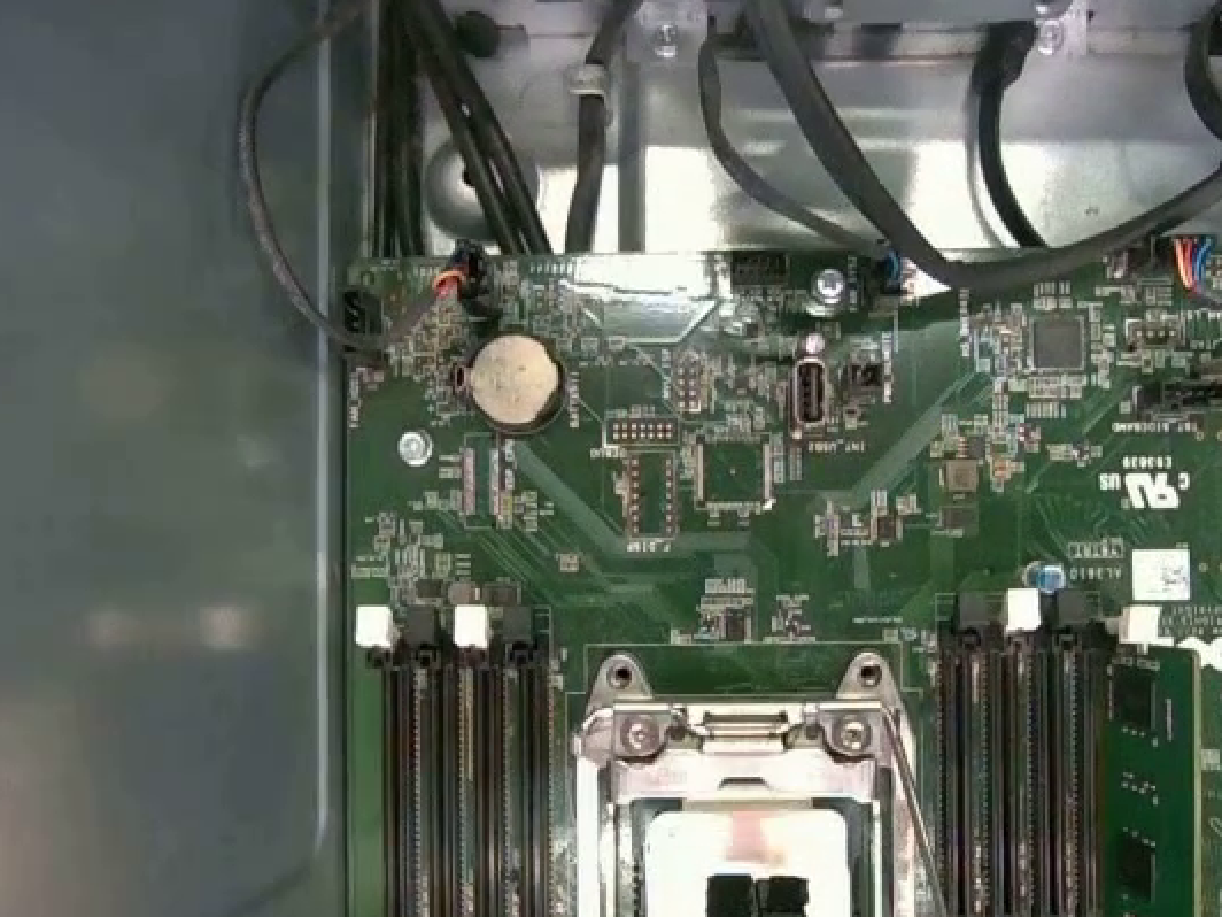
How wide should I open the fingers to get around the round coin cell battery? 0.023 m
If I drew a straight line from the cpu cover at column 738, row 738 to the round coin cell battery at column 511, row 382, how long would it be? 0.093 m
